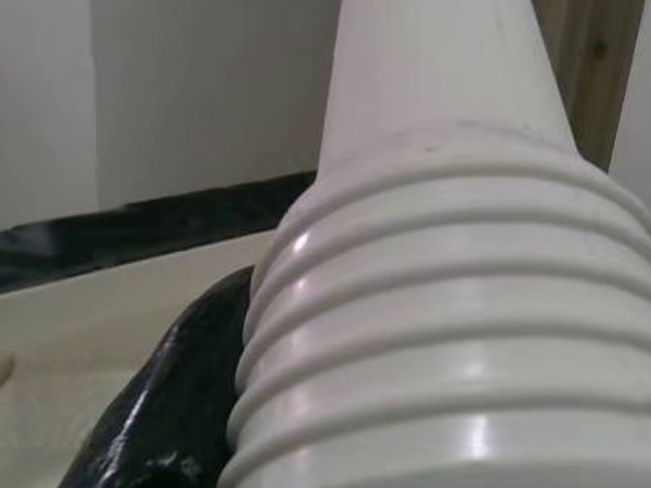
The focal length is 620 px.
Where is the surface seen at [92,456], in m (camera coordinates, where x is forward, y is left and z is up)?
(0.064, 0.023, -0.021)

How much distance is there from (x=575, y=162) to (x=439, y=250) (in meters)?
0.02

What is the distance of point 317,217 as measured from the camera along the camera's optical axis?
2.50 inches

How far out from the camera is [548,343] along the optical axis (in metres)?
0.05

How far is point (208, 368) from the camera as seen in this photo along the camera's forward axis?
6.8cm

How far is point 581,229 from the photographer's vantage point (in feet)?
0.19

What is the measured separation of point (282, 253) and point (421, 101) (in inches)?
0.90

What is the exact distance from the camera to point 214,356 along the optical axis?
69 millimetres

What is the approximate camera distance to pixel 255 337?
0.06 m

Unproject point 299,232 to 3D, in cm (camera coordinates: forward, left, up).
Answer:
(6.5, 0.3, 0.1)

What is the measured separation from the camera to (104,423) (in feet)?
0.22

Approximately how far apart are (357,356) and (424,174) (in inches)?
0.71

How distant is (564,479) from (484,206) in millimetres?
24

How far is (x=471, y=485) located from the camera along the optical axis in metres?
0.05

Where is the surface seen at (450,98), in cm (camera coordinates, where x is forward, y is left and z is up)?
(6.7, -1.4, 1.6)

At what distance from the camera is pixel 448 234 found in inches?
2.21

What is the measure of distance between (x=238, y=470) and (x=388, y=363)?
18 mm
